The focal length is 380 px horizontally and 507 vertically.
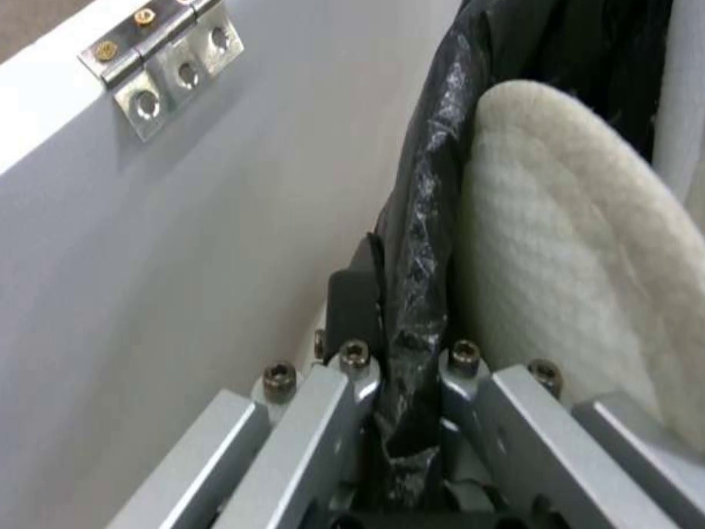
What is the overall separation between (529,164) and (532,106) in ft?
0.039

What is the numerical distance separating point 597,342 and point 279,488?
7.7 centimetres

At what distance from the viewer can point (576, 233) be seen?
0.306ft

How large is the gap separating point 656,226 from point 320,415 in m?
0.074

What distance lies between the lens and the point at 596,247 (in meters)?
0.089

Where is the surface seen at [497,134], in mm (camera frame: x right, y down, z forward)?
(44, -29, 114)

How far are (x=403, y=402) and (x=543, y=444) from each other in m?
0.032

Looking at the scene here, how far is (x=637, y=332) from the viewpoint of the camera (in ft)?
0.269

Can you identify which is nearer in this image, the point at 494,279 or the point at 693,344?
the point at 693,344

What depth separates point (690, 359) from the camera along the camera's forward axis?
7.4 cm

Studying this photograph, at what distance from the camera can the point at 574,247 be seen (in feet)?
0.309

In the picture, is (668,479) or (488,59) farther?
(488,59)

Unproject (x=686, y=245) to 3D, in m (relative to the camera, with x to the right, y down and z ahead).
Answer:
(0.065, -0.003, 0.074)

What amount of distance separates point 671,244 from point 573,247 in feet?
0.070

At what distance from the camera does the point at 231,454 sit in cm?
7.5

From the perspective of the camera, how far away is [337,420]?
0.264 feet

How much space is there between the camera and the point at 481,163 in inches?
4.70

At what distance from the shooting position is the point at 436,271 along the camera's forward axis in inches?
4.11

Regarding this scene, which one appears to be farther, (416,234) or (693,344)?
(416,234)

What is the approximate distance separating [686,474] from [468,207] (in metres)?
0.075

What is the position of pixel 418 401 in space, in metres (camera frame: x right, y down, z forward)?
(0.016, 0.025, 0.093)
